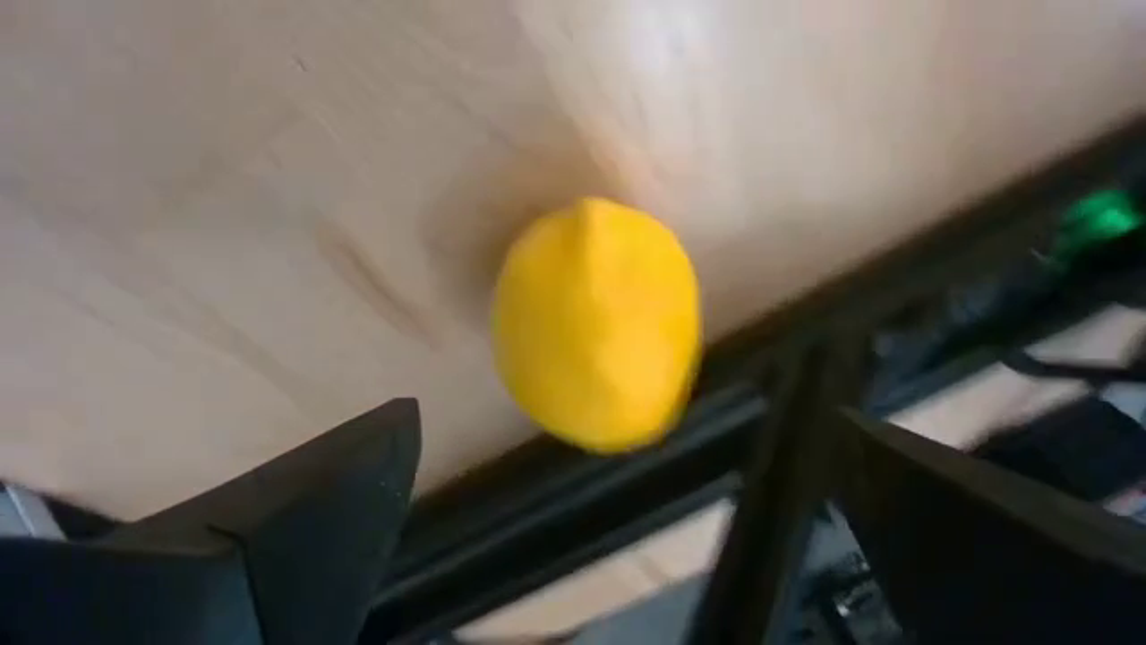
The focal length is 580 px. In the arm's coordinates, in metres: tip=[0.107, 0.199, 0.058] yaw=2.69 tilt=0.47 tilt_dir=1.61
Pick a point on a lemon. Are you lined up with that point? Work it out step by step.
Lemon: at (598, 292)
Spot straight below the gripper: (601, 340)
Offset right in the image: about 0.001 m
Offset up in the image: about 0.008 m
Image right, in the arm's axes = (cos(yaw), sin(yaw)) = (cos(2.69), sin(2.69)) = (-0.900, 0.436)
Image up, in the arm's axes = (-sin(yaw), cos(yaw)) = (-0.436, -0.900)
Move = offset right * image right + offset up * image up = 0.001 * (-0.900, 0.436) + 0.008 * (-0.436, -0.900) = (-0.004, -0.007) m
Target = tip + move = (0.107, 0.199) + (-0.004, -0.007) = (0.103, 0.192) m
Distance to move = sqrt((-0.004)^2 + (-0.007)^2) = 0.008 m
Lined up (within 0.02 m)? 0.008 < 0.02, so yes
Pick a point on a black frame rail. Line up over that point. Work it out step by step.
Black frame rail: at (555, 504)
Spot straight below the gripper: (601, 340)
Offset right in the image: about -0.008 m
Offset up in the image: about -0.108 m
Image right, in the arm's axes = (cos(yaw), sin(yaw)) = (cos(2.69), sin(2.69)) = (-0.900, 0.436)
Image up, in the arm's axes = (-sin(yaw), cos(yaw)) = (-0.436, -0.900)
Move = offset right * image right + offset up * image up = -0.008 * (-0.900, 0.436) + (-0.108) * (-0.436, -0.900) = (0.054, 0.094) m
Target = tip + move = (0.107, 0.199) + (0.054, 0.094) = (0.161, 0.293) m
Distance to move = sqrt(0.054^2 + 0.094^2) = 0.108 m
Lined up already (within 0.02 m)? 0.108 >= 0.02, so no
